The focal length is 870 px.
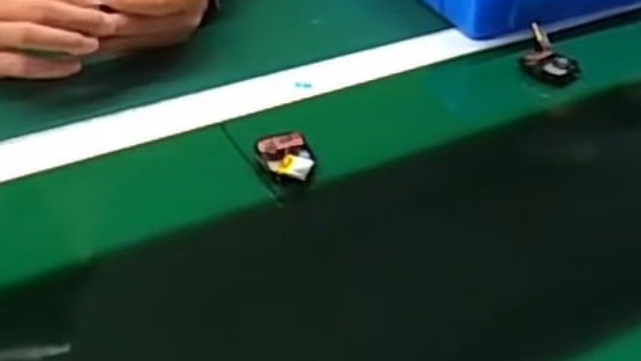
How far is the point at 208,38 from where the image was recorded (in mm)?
776

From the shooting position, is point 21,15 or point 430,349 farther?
point 430,349

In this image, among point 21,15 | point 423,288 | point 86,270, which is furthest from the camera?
point 86,270

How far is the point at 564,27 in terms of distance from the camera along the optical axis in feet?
2.682

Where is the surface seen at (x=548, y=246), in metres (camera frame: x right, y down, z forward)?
(0.416, 0.120, 1.586)

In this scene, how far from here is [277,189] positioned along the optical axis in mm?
606

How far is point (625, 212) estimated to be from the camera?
1495 millimetres

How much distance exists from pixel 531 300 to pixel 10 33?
119.2 centimetres

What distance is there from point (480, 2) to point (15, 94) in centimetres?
38.4

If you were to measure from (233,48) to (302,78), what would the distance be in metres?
0.089

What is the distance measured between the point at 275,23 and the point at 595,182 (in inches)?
36.23

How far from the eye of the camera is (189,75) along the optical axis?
739mm

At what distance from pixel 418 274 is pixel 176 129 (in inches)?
12.43

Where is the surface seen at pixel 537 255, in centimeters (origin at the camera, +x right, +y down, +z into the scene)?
(39.9, 13.8, 159.7)

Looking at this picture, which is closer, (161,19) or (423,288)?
(161,19)

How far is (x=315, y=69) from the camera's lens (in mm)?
725

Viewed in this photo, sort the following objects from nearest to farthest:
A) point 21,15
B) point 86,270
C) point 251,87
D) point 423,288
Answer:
point 21,15
point 251,87
point 423,288
point 86,270

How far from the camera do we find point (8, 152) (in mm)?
635

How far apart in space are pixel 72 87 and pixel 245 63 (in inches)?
5.61

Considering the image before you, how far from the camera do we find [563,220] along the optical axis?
5.125 feet

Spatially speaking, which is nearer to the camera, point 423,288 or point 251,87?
point 251,87

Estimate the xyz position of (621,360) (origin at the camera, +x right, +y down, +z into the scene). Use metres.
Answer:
(0.177, 0.106, 0.513)

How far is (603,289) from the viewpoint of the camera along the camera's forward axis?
1523 millimetres
